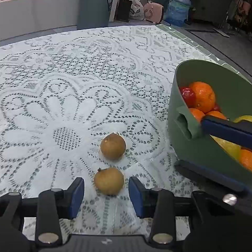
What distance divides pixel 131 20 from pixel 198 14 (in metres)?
1.21

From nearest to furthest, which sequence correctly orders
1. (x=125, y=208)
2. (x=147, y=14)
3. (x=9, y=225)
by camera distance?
(x=9, y=225)
(x=125, y=208)
(x=147, y=14)

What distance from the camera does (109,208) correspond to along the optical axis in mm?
171

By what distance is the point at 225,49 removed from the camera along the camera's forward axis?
2.08 metres

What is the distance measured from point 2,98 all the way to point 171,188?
24.7 cm

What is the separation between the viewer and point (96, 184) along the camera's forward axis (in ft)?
0.57

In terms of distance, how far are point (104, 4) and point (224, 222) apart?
4.823 feet

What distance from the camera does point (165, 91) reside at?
12.70 inches

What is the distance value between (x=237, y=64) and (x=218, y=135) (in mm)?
2221

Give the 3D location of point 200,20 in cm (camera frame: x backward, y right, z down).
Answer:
(-265.4, 124.0, -169.5)

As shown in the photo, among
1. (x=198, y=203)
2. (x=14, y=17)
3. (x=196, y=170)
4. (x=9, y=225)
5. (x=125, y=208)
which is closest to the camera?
(x=9, y=225)

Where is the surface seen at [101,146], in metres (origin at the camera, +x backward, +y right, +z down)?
(-0.200, -0.026, 0.021)

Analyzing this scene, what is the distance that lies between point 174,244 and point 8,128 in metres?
0.22

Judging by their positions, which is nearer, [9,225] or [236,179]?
[9,225]

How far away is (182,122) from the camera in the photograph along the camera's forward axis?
0.543 ft

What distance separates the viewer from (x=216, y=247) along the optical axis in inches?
2.00

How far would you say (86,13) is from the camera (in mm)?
1248

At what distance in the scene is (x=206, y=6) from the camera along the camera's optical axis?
7.457 ft

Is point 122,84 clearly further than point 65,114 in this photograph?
Yes

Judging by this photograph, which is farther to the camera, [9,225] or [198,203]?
[198,203]

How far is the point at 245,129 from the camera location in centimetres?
11.6

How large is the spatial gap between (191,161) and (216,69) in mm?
167

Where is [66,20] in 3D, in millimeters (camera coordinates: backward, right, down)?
(-1349, -455, -851)
